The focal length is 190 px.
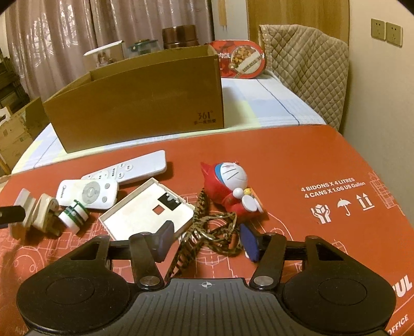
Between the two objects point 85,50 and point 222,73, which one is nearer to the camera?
point 222,73

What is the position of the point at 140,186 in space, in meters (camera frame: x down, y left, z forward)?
(0.010, 0.083, 0.237)

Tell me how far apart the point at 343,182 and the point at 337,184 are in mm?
12

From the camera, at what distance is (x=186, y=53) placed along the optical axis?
0.399m

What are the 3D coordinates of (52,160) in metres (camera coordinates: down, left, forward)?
(-0.042, 0.348, 0.333)

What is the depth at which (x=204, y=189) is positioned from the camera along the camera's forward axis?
215 mm

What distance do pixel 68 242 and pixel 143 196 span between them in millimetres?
118

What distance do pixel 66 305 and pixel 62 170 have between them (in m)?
0.361

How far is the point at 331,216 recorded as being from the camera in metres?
0.181

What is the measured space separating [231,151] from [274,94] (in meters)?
0.266

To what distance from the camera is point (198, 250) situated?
17.5 cm

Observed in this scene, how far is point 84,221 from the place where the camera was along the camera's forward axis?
0.658 feet

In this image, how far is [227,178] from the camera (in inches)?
7.18

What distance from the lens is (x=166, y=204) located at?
220 mm

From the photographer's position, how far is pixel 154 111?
29.5 centimetres

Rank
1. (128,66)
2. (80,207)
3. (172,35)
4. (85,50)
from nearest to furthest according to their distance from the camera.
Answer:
(80,207), (128,66), (172,35), (85,50)

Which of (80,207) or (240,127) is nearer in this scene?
(80,207)
